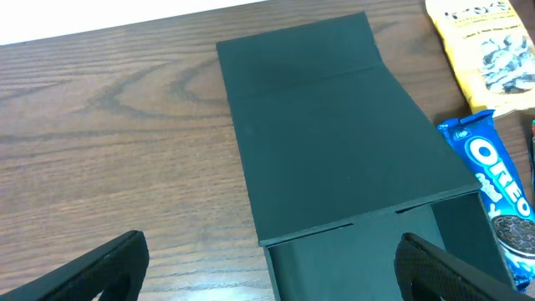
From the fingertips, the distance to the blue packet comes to 303 millimetres.
